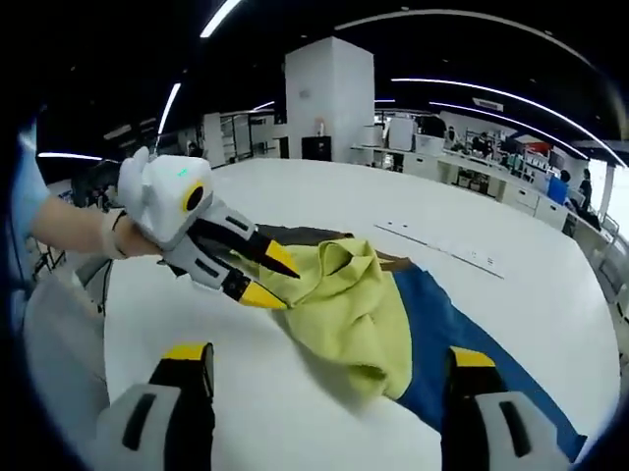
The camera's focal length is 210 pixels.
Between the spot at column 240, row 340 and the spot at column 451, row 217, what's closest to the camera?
the spot at column 240, row 340
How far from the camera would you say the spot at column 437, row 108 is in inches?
175.5 inches
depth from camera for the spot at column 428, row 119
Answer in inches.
117.0 inches
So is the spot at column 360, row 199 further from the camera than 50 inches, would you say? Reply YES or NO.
NO
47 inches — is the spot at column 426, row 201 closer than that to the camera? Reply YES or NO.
YES
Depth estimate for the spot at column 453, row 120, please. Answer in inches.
171.7 inches
